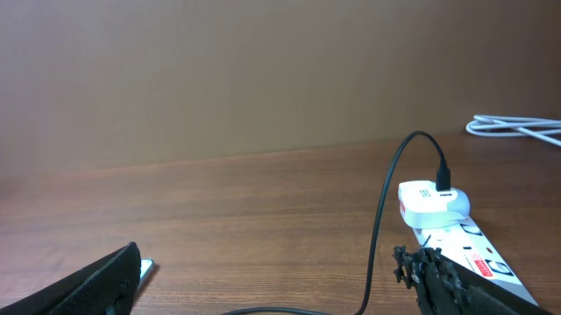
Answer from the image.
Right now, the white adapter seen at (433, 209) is 27 cm from the gripper tips.
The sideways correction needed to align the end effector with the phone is 16 cm to the left.
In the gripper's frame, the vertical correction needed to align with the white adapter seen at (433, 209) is 11 cm down.
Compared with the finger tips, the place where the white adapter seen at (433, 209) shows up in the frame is higher.
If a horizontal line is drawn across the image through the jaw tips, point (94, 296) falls below it.
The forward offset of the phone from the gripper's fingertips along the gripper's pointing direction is 19 cm.
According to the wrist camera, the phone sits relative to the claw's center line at 20 cm down.
